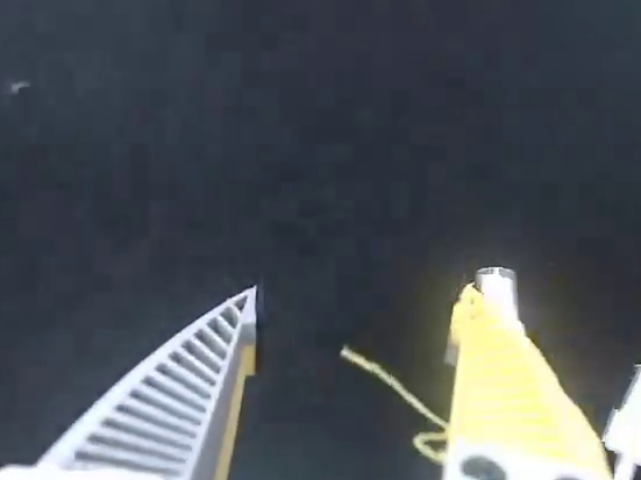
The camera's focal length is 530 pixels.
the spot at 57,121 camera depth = 257 millimeters
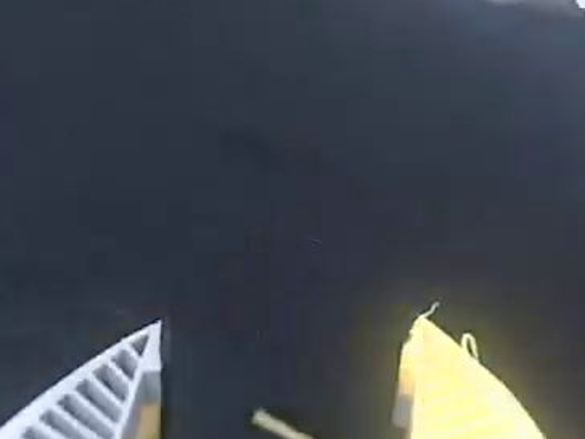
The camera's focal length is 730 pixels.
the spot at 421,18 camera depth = 412 millimeters
